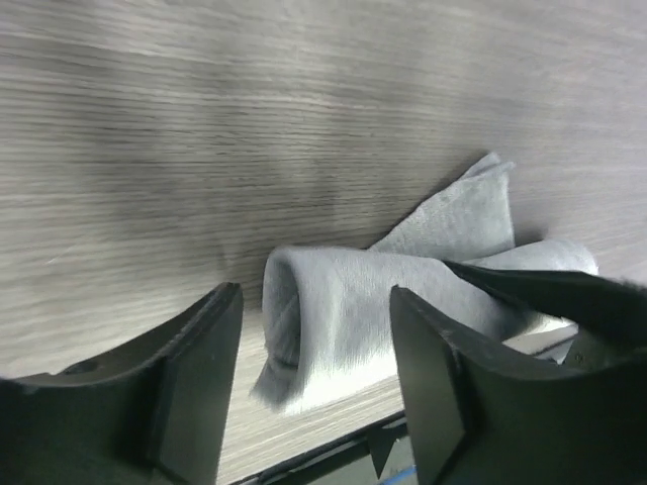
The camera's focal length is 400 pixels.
distance camera the spot at 301,443
(a) 25.7 centimeters (b) 12.5 centimeters (c) 6.0 centimeters
Answer: a
distance camera the spot at 357,28
(a) 33.1 centimeters (b) 21.7 centimeters (c) 14.3 centimeters (d) 9.4 centimeters
Answer: c
distance camera the spot at 349,266
(a) 8.6 centimeters (b) 16.5 centimeters
Answer: b
distance camera the spot at 478,154
(a) 39.4 centimeters (b) 21.1 centimeters
Answer: b
distance camera the spot at 588,246
(a) 54.6 centimeters (b) 34.8 centimeters
Answer: b
